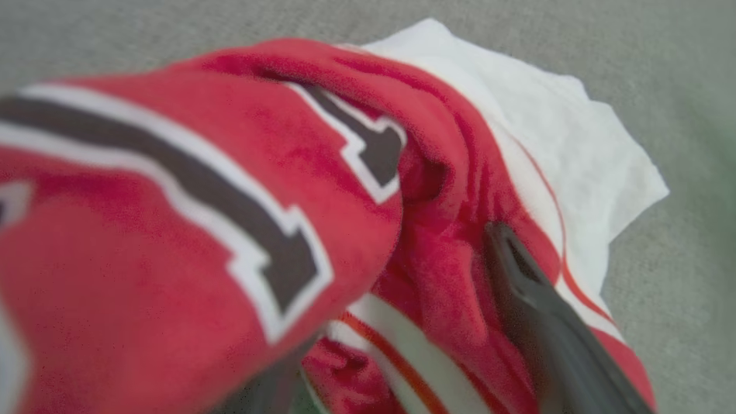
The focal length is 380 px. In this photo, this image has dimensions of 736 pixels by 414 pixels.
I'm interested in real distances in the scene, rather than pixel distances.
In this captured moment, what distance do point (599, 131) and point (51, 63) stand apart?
20.3 centimetres

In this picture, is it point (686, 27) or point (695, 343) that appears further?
point (686, 27)

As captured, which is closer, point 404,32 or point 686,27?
point 404,32

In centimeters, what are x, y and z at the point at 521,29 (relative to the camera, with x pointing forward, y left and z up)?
(16.0, -6.9, 8.0)

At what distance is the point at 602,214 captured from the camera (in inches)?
5.62

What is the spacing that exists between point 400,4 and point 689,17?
0.189m

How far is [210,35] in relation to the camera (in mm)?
135

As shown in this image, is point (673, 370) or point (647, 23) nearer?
point (673, 370)

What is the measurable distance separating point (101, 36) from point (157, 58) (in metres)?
0.021

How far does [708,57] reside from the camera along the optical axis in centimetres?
19.1

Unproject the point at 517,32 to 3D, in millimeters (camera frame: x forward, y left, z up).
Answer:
(159, -67, 78)

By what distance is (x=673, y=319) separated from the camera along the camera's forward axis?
140 millimetres

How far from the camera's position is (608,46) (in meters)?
0.170

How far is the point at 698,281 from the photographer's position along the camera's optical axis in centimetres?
14.8

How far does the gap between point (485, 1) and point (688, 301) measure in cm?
15.5

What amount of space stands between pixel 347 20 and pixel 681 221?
166 mm

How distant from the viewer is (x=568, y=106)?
0.152 metres

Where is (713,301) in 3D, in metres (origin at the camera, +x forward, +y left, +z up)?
(0.148, -0.147, -0.041)

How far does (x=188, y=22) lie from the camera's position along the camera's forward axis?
136 mm

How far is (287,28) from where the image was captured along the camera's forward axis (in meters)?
0.139
